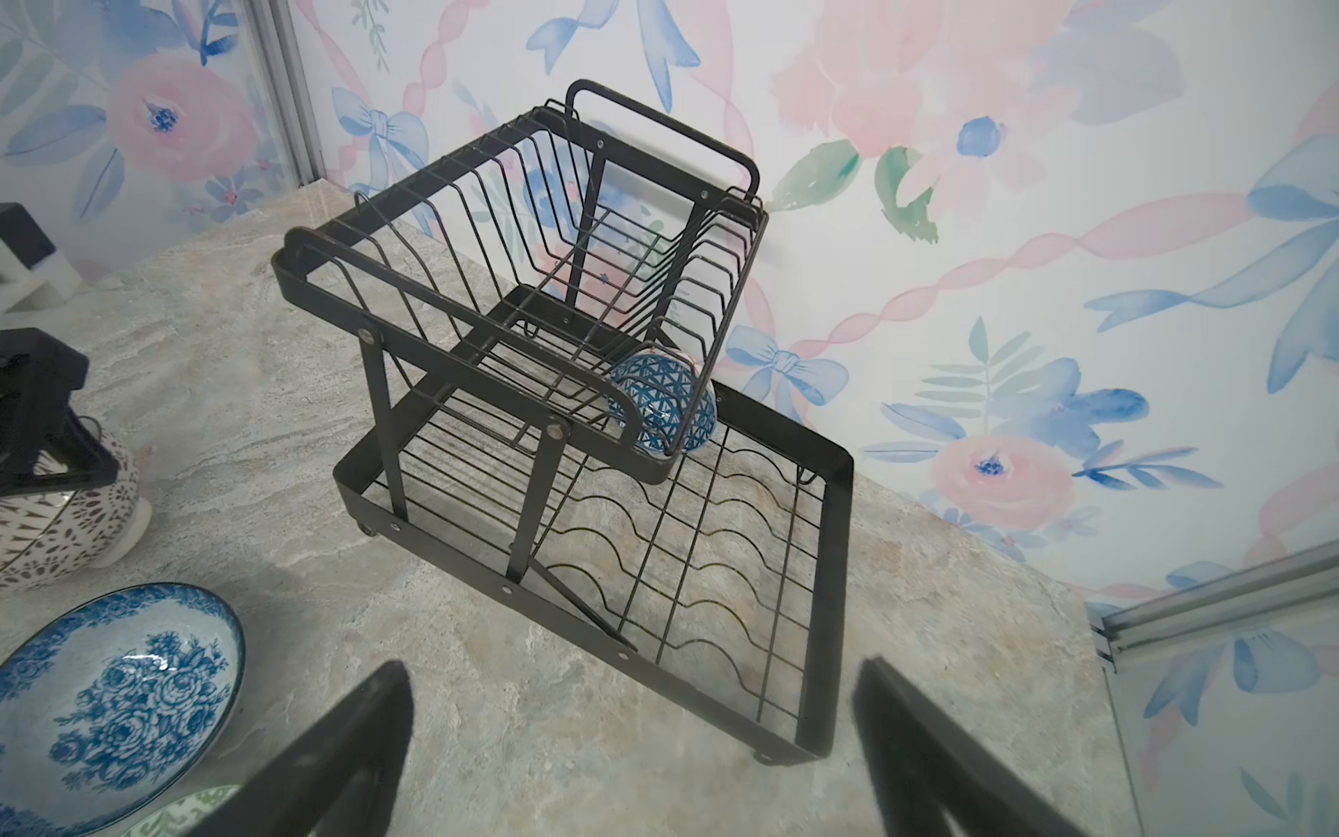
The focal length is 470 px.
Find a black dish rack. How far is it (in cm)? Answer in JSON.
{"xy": [671, 556], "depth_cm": 43.4}
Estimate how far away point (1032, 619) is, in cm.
52.5
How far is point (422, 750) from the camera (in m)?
0.324
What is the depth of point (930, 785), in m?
0.067
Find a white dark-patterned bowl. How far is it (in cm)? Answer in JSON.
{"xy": [118, 690], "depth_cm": 29.1}
